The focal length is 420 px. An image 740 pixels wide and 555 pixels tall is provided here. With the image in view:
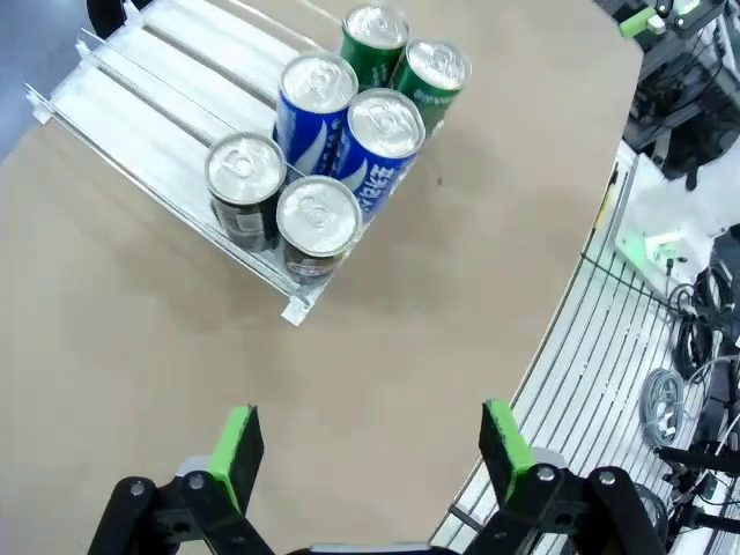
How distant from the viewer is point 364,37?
26.7 cm

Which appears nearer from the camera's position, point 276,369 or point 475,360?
point 276,369

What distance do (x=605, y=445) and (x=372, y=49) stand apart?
2.144ft

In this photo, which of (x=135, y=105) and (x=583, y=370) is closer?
(x=135, y=105)

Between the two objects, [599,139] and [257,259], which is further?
[599,139]

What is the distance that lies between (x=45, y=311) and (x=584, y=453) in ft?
2.394

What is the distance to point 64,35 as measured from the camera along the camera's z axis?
120.1 cm

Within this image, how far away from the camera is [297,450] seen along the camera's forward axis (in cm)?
34.2

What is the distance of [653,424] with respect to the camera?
580 millimetres

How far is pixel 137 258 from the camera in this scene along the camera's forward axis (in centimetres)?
33.6

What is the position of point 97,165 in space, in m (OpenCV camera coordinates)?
(-0.271, -0.113, 0.338)

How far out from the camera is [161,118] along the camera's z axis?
357 millimetres

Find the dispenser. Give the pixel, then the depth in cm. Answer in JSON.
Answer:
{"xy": [140, 87], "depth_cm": 35.7}

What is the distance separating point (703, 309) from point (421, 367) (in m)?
0.678

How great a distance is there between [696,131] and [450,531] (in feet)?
7.709

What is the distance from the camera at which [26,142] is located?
32.0 centimetres

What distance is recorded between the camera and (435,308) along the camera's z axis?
0.396 metres

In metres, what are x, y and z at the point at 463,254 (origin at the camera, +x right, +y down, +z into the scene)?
(0.092, -0.025, 0.413)
